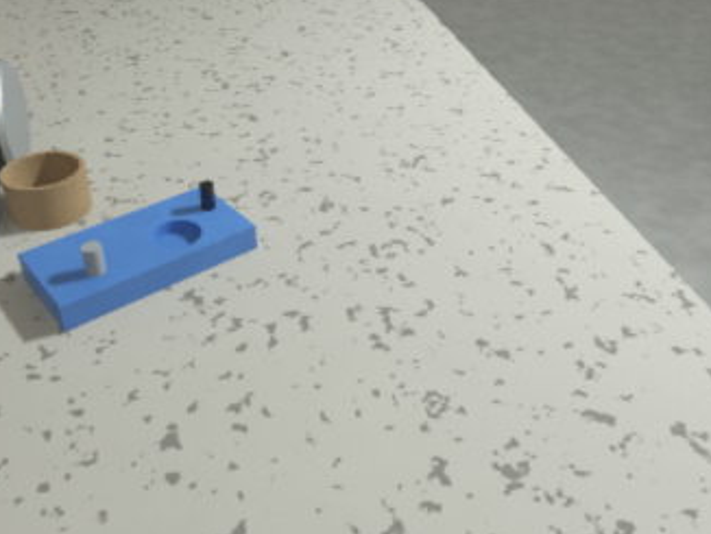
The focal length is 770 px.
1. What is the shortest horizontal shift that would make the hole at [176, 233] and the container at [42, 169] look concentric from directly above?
115 mm
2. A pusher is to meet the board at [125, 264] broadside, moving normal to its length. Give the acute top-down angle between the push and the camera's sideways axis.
50°
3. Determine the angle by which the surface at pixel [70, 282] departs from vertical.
90°
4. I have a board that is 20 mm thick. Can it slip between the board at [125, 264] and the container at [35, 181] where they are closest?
yes
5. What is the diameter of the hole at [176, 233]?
32 mm
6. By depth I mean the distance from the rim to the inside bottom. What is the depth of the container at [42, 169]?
30 mm
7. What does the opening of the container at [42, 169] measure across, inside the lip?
48 mm
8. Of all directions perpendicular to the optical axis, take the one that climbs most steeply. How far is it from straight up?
37°
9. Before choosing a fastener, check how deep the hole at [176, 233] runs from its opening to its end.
9 mm
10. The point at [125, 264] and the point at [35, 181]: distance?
141 mm
